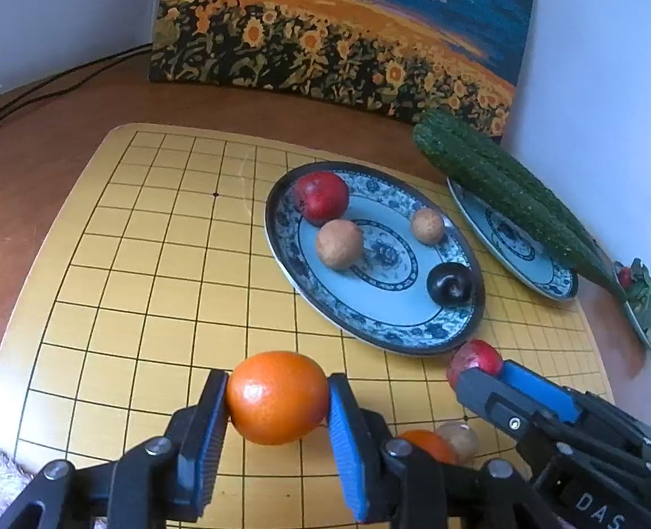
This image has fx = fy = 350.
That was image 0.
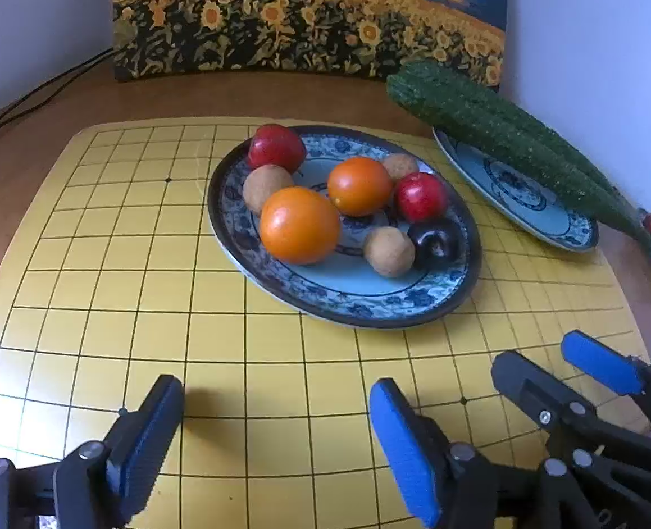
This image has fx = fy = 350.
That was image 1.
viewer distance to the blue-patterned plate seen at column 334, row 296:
14.9 cm.
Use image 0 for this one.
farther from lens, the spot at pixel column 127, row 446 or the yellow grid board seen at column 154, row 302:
The yellow grid board seen at column 154, row 302.
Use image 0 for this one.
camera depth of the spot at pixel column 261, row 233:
19.4 cm.
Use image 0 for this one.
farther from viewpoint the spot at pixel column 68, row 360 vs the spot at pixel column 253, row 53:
The spot at pixel column 253, row 53.
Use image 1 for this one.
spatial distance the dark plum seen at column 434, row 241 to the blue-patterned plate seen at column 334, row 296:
5.5 cm.
